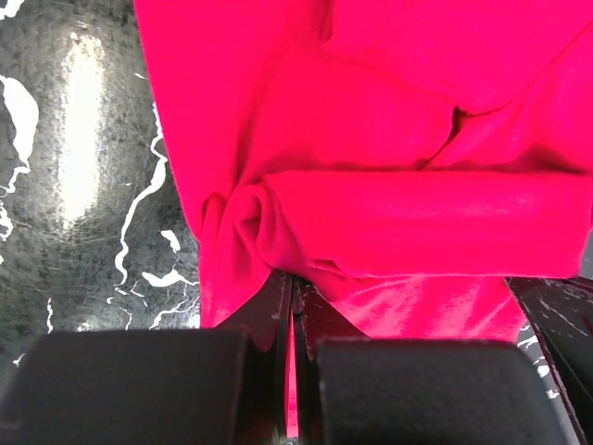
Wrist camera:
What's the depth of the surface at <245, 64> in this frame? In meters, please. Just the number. 0.112
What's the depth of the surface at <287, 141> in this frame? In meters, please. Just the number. 0.125
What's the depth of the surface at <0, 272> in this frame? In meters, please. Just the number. 0.139
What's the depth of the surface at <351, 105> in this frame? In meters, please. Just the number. 0.122
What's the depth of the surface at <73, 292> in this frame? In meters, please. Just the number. 0.150
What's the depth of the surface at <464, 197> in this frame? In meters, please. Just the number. 0.137
